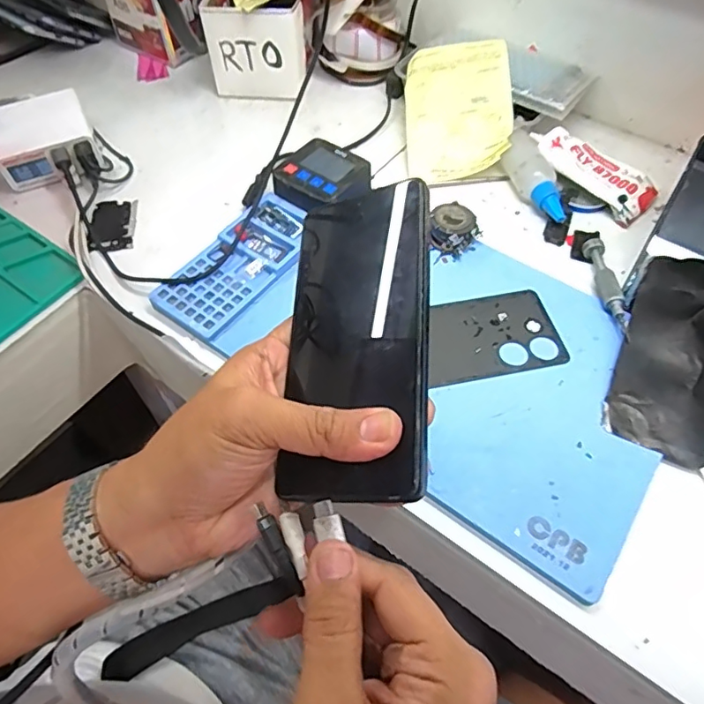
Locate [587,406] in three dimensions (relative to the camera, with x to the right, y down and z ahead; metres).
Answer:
(0.168, 0.039, 0.382)

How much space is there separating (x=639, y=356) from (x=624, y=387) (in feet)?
0.095

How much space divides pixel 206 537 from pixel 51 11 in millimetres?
671

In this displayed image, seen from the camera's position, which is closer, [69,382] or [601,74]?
[69,382]

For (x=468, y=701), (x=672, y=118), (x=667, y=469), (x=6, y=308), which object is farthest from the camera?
(x=672, y=118)

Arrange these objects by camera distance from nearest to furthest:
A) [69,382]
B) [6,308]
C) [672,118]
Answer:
1. [6,308]
2. [69,382]
3. [672,118]

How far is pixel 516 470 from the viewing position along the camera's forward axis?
1.167 ft

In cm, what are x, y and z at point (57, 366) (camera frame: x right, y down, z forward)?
(-25.7, 1.3, 46.8)

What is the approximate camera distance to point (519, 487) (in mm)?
349

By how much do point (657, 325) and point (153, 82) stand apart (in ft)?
1.945

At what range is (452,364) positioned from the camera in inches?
15.79

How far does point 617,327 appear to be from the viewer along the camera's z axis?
42.1 cm

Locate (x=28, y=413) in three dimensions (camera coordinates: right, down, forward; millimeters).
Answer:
(-284, 54, 470)

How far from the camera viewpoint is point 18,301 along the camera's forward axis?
43.9 centimetres

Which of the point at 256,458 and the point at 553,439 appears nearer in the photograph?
the point at 256,458

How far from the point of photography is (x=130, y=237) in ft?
1.577

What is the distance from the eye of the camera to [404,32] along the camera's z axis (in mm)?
614

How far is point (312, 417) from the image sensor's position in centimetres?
22.8

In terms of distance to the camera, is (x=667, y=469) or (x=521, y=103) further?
(x=521, y=103)

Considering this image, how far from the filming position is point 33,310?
431 millimetres

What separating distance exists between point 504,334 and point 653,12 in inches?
13.97

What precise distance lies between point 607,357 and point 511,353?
7.2 centimetres

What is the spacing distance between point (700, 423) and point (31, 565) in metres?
0.415
